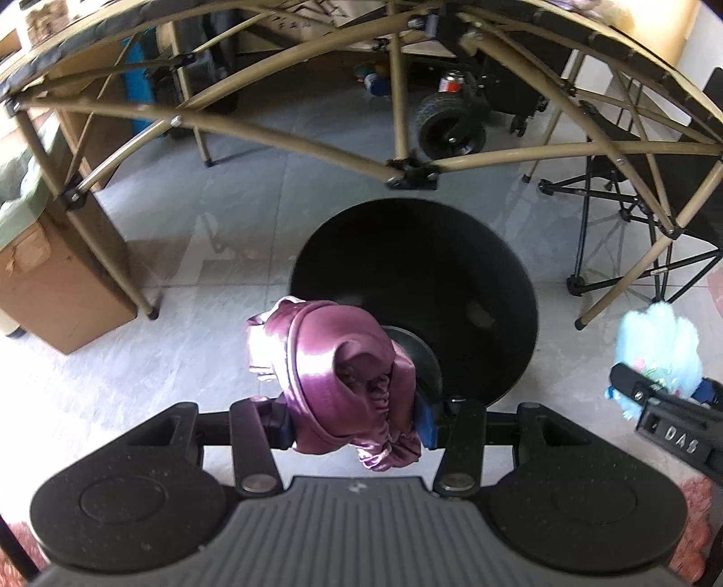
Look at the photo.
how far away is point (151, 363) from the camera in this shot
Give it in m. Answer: Around 0.501 metres.
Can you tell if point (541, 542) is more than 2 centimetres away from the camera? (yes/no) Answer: Yes.
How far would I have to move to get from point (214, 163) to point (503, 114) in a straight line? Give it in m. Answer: Around 0.934 metres.
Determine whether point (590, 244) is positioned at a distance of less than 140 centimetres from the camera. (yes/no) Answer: Yes.
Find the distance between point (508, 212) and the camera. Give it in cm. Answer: Around 71.6 centimetres.
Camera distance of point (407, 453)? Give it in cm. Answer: Around 12.9 centimetres.
